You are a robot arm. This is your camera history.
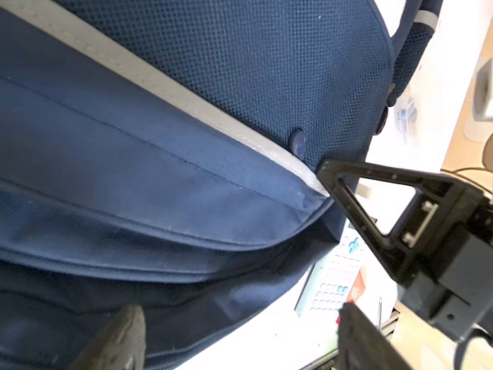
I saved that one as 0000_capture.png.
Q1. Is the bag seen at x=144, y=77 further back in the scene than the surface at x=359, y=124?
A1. No

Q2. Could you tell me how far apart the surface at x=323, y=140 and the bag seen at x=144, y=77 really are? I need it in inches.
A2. 5.3 inches

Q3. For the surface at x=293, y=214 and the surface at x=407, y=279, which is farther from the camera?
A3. The surface at x=293, y=214

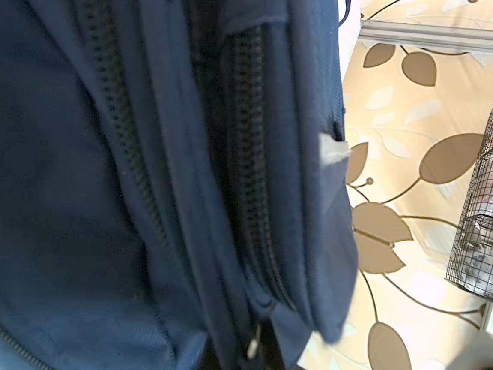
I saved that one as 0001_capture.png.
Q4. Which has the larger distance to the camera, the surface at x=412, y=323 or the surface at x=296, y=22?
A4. The surface at x=412, y=323

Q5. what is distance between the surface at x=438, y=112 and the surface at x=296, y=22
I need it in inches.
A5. 29.5 inches

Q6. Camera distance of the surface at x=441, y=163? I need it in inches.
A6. 25.3 inches

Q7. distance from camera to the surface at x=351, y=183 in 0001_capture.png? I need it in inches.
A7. 28.1 inches

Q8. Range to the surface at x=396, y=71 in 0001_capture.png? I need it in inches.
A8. 27.7 inches

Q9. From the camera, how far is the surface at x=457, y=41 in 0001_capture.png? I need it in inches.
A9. 25.0 inches

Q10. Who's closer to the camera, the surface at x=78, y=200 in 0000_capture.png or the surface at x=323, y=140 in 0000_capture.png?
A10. The surface at x=78, y=200 in 0000_capture.png

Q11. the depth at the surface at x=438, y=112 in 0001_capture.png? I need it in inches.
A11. 25.9 inches

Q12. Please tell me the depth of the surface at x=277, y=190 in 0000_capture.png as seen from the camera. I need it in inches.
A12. 7.6 inches

